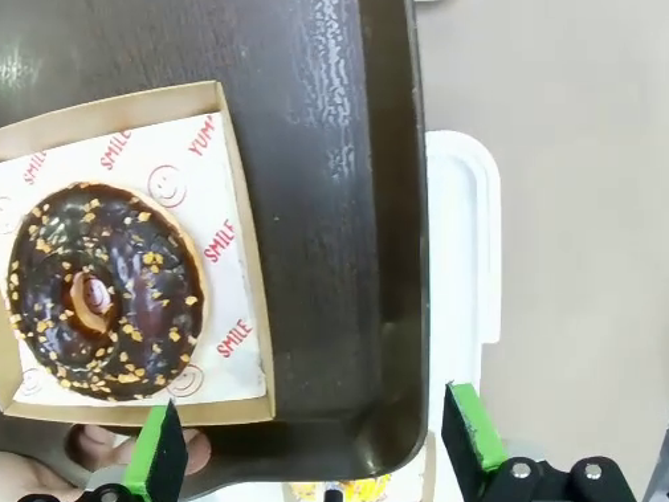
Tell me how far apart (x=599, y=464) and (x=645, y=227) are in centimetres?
39.3

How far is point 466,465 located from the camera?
0.373 feet

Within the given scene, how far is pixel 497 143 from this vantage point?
38.2cm

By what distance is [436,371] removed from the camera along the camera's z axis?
42.8 centimetres

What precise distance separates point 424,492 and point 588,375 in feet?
0.678

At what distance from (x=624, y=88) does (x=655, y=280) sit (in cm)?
19.0

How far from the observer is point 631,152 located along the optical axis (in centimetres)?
38.0

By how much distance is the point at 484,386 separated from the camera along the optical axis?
43.5 cm

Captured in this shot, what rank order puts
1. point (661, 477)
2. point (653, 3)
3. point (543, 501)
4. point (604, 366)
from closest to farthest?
1. point (543, 501)
2. point (653, 3)
3. point (604, 366)
4. point (661, 477)

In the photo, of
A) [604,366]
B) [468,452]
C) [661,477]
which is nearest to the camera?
[468,452]

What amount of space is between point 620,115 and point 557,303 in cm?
18.4

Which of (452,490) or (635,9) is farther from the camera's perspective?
(452,490)

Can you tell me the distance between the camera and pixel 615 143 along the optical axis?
0.379 m

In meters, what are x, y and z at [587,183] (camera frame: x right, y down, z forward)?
(0.228, -0.061, 0.388)

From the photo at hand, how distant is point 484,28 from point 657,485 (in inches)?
79.70

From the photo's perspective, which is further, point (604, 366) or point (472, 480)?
point (604, 366)

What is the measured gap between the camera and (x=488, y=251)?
1.245 ft

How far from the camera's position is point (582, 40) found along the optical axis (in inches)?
14.07

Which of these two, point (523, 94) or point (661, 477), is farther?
point (661, 477)

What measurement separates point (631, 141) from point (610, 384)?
248mm

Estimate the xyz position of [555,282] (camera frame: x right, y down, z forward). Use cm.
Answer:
(20.4, 2.8, 41.0)

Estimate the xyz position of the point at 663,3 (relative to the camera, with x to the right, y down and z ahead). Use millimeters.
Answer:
(325, -239, 343)

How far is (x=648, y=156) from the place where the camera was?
0.380 m
